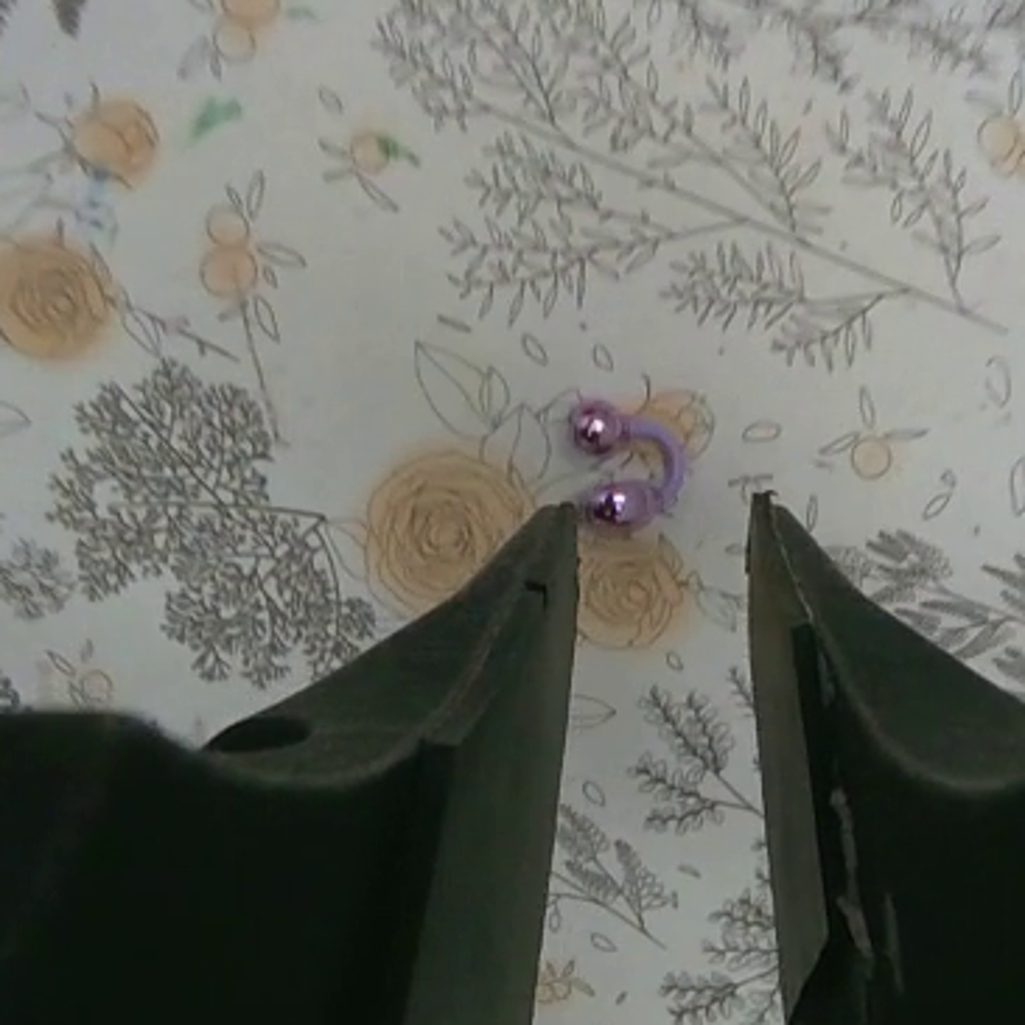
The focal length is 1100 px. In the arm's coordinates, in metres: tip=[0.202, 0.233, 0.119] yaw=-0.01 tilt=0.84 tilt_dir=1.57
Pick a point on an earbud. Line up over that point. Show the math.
Earbud: pixel (625, 505)
Going straight down, the gripper lands at: (673, 460)
Error right in the picture: about -0.011 m
Error up in the picture: about -0.010 m
Picture right, in the arm's axes = (cos(yaw), sin(yaw)) = (cos(-0.01), sin(-0.01)) = (1.000, -0.010)
Picture up, in the arm's axes = (-sin(yaw), cos(yaw)) = (0.010, 1.000)
Move = error right * picture right + error up * picture up = -0.011 * (1.000, -0.010) + (-0.010) * (0.010, 1.000) = (-0.011, -0.010) m
Goal = tip + move = (0.202, 0.233) + (-0.011, -0.010) = (0.191, 0.223) m
Distance to move = sqrt((-0.011)^2 + (-0.010)^2) = 0.015 m
Lined up before moving (within 0.02 m)? 0.015 < 0.02, so yes
